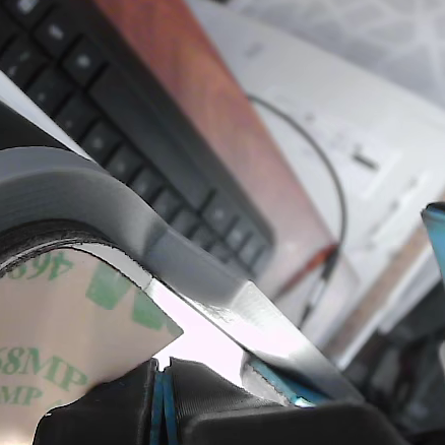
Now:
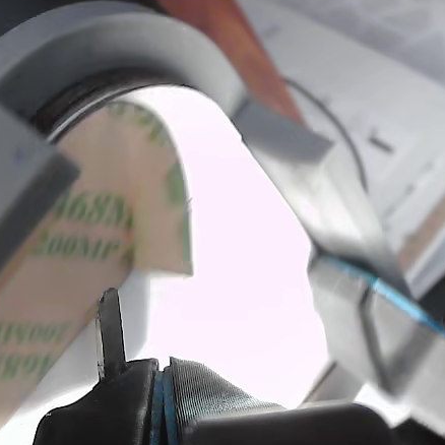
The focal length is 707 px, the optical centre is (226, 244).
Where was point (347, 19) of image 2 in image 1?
[331, 34]
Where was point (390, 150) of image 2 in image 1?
[374, 167]
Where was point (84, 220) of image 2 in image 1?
[1, 370]
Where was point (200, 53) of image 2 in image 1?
[106, 197]
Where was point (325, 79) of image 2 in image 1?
[309, 96]
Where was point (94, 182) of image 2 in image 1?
[6, 338]
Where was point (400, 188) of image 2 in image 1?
[385, 205]
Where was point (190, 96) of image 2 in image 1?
[93, 249]
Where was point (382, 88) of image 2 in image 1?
[366, 104]
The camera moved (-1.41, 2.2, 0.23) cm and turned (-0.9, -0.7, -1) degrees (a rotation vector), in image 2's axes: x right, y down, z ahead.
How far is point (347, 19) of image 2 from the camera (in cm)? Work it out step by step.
Same point in image 1: (331, 34)
Lens distortion: too large to triangulate
Depth by eye ~ 202.2 cm
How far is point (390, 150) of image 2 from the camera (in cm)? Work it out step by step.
Same point in image 1: (374, 167)
Lens distortion: too large to triangulate
Depth by eye ~ 173.4 cm
